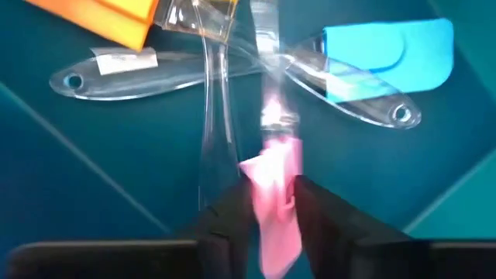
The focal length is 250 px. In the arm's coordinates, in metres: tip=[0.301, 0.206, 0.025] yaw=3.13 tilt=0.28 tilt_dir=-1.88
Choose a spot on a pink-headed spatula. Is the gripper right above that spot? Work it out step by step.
Pink-headed spatula: at (276, 182)
Where the gripper would land: (273, 185)
Error right in the picture ≈ 0.001 m
Error up in the picture ≈ 0.002 m
Picture right, in the arm's axes = (cos(yaw), sin(yaw)) = (cos(3.13), sin(3.13)) = (-1.000, 0.012)
Picture up, in the arm's axes = (-sin(yaw), cos(yaw)) = (-0.012, -1.000)
Move = error right * picture right + error up * picture up = 0.001 * (-1.000, 0.012) + 0.002 * (-0.012, -1.000) = (-0.001, -0.002) m
New position = tip + move = (0.301, 0.206) + (-0.001, -0.002) = (0.300, 0.204) m
Distance to move = sqrt((-0.001)^2 + (-0.002)^2) = 0.002 m
Lined up (within 0.02 m)? 0.002 < 0.02, so yes
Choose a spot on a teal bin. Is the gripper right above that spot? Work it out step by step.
Teal bin: at (70, 170)
Where the gripper would land: (273, 185)
Error right in the picture ≈ -0.088 m
Error up in the picture ≈ 0.007 m
Picture right, in the arm's axes = (cos(yaw), sin(yaw)) = (cos(3.13), sin(3.13)) = (-1.000, 0.012)
Picture up, in the arm's axes = (-sin(yaw), cos(yaw)) = (-0.012, -1.000)
Move = error right * picture right + error up * picture up = -0.088 * (-1.000, 0.012) + 0.007 * (-0.012, -1.000) = (0.088, -0.008) m
New position = tip + move = (0.301, 0.206) + (0.088, -0.008) = (0.389, 0.198) m
Distance to move = sqrt(0.088^2 + (-0.008)^2) = 0.088 m
Lined up (within 0.02 m)? 0.088 >= 0.02, so no
